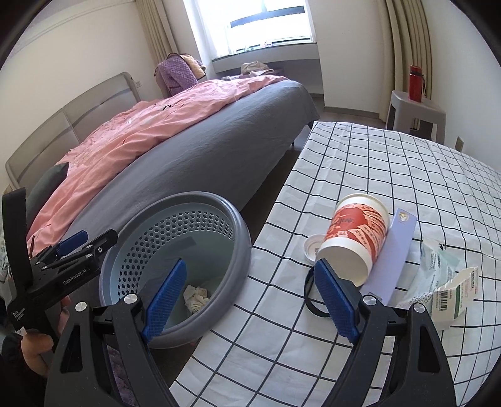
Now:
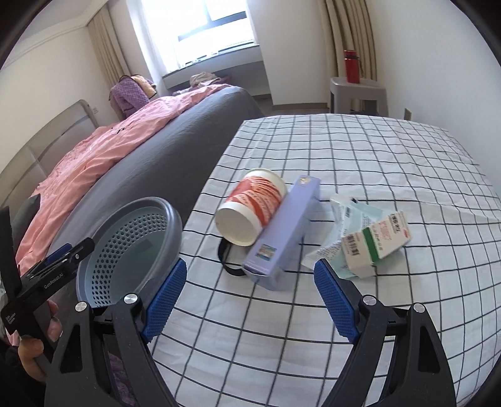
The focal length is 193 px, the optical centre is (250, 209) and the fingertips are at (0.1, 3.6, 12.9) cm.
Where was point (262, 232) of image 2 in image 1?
[368, 275]
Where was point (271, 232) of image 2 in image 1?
[379, 275]
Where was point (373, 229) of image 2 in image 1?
[461, 287]
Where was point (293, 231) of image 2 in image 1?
[399, 276]
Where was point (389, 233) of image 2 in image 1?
[468, 290]
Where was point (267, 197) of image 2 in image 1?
[379, 235]
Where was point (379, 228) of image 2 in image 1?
[464, 285]
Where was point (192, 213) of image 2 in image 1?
[265, 226]
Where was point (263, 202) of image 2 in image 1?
[377, 242]
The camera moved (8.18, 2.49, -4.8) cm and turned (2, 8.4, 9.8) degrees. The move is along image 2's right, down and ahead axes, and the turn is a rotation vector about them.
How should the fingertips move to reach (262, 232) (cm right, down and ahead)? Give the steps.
In image 1: (368, 275)
Lens distortion: too large to triangulate
Depth by eye ≈ 20.5 cm
Right of the camera = (x - centre x) * depth / focal length = (262 - 250) * 20.5 / 193 = 1.3 cm
Down from the camera = (y - centre y) * depth / focal length = (232 - 209) * 20.5 / 193 = 2.4 cm
From the fingertips = (right, down, depth) - fingertips = (1.3, 2.4, 20.5) - (0.1, 3.6, 12.9) = (1.2, -1.2, 7.6) cm
Would closing now pinch that exact spot? no
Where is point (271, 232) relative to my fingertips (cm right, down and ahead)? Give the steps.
In image 1: (379, 275)
Lens distortion: too large to triangulate
Depth by eye ≈ 20.2 cm
Right of the camera = (x - centre x) * depth / focal length = (271 - 250) * 20.2 / 193 = 2.2 cm
Down from the camera = (y - centre y) * depth / focal length = (232 - 209) * 20.2 / 193 = 2.4 cm
From the fingertips = (right, down, depth) - fingertips = (2.2, 2.4, 20.2) - (0.1, 3.6, 12.9) = (2.1, -1.2, 7.3) cm
Would closing now pinch that exact spot? no
